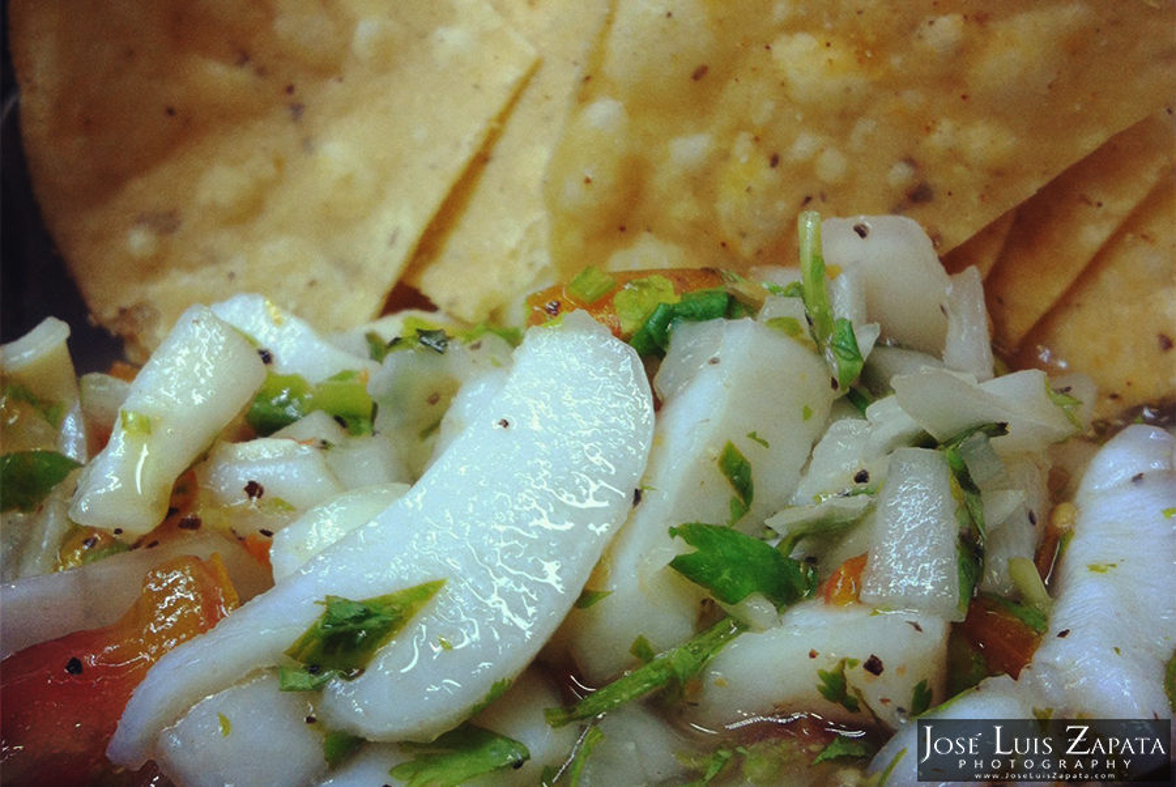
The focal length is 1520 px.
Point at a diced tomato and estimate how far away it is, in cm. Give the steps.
Position in the image: (605, 305)
Edge pixels: (527, 320), (720, 273)
Apparent size = sqrt((720 - 527)^2 + (320 - 273)^2) = 199 px
Physical size: about 1.8 cm
Distance = focal length * physical size / apparent size = 1520 * 1.8 / 199 = 13.7 cm
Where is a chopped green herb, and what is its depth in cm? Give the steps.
Position in the image: (651, 675)
Edge pixels: (552, 724), (742, 628)
Apparent size = sqrt((742 - 552)^2 + (724 - 628)^2) = 213 px
Physical size: about 1.7 cm
Distance = focal length * physical size / apparent size = 1520 * 1.7 / 213 = 12.1 cm
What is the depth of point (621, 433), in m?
0.124
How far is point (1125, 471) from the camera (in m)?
0.133
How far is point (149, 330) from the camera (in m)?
0.175
